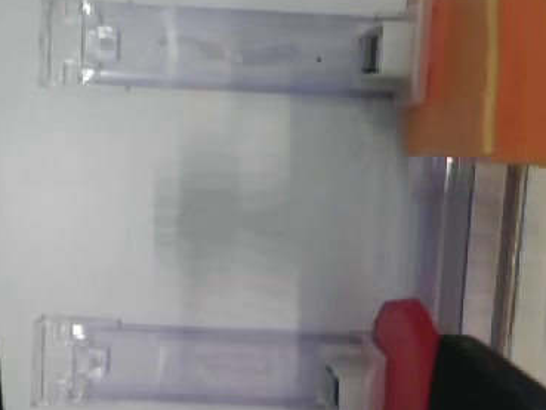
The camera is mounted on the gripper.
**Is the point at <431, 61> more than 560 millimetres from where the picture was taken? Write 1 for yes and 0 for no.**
0

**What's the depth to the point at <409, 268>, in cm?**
33.1 centimetres or so.

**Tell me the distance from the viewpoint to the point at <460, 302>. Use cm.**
About 33.1 centimetres.

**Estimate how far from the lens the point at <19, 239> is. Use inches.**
I'd say 12.3 inches.

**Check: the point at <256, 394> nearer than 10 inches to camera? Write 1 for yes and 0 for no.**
0

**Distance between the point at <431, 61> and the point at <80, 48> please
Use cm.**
Straight line: 14.5 centimetres.

